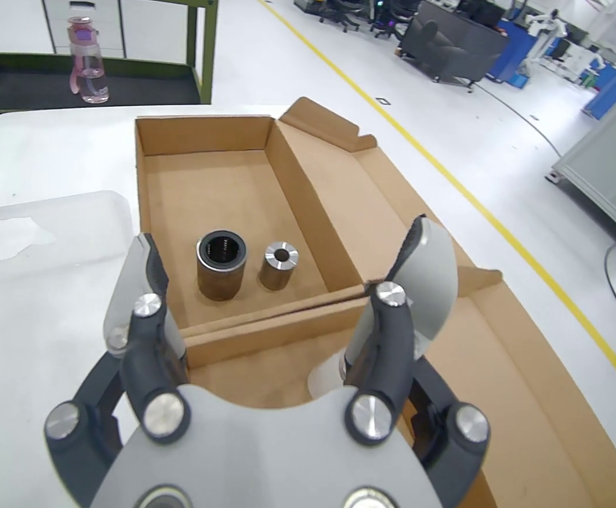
pixel x=408, y=8–the cardboard box @ x=529, y=394 distance (metres): 5.0
d(pixel x=189, y=93, pixel x=22, y=161) (metres): 0.6
viewer distance to the cardboard box @ x=529, y=394 (metres): 0.4
pixel x=431, y=206 camera range (metres): 1.6
camera depth of pixel x=189, y=93 (metres): 0.8
farther from viewpoint pixel x=521, y=53 vs pixel x=265, y=74: pixel x=521, y=53
pixel x=408, y=8 camera range (metres): 3.6
